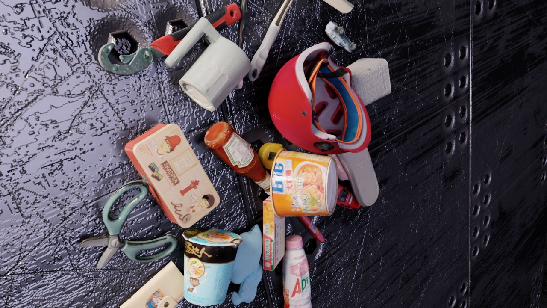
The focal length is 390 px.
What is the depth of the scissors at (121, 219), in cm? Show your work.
Edge pixels: (145, 181), (97, 268)
Physical size parallel to the image plane ~ 16.8 cm
Apparent size = sqrt((145 - 97)**2 + (268 - 181)**2) = 99 px
Distance from the camera = focal length * physical size / apparent size = 390 * 16.8 / 99 = 66.2 cm
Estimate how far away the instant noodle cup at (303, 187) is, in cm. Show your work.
Edge pixels: (269, 182), (338, 182)
Physical size parallel to the image plane ~ 14.2 cm
Apparent size = 338 - 269 = 69 px
Distance from the camera = focal length * physical size / apparent size = 390 * 14.2 / 69 = 80.3 cm
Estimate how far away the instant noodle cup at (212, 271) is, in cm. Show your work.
Edge pixels: (211, 228), (211, 305)
Physical size parallel to the image plane ~ 14.4 cm
Apparent size = 305 - 228 = 77 px
Distance from the camera = focal length * physical size / apparent size = 390 * 14.4 / 77 = 72.9 cm
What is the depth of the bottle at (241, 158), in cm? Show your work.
Edge pixels: (206, 131), (269, 193)
Physical size parallel to the image plane ~ 17.6 cm
Apparent size = sqrt((269 - 206)**2 + (193 - 131)**2) = 88 px
Distance from the camera = focal length * physical size / apparent size = 390 * 17.6 / 88 = 78.0 cm
